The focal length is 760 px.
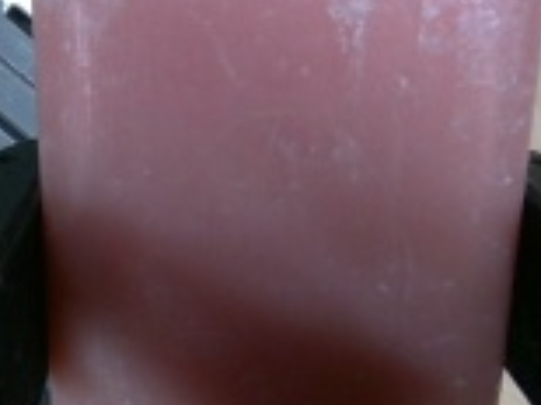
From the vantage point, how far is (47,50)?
2.85 inches

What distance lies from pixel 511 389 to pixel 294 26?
0.15 meters

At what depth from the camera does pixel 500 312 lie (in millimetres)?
85

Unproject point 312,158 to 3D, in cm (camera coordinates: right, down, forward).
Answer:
(0.4, -0.4, 7.6)

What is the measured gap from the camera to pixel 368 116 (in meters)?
0.07

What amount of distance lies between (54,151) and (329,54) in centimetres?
2.9

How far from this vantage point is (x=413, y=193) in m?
0.08

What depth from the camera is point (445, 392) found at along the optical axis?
85 millimetres

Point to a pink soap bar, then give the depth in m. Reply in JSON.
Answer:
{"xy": [284, 200], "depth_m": 0.077}

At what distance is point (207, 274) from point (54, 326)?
1.9 centimetres

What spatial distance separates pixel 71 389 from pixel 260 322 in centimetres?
2.3

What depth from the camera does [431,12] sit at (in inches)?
2.79

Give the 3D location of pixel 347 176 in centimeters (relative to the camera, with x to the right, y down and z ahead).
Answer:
(0.7, -0.3, 7.6)

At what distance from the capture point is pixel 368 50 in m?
0.07

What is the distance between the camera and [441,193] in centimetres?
7.7
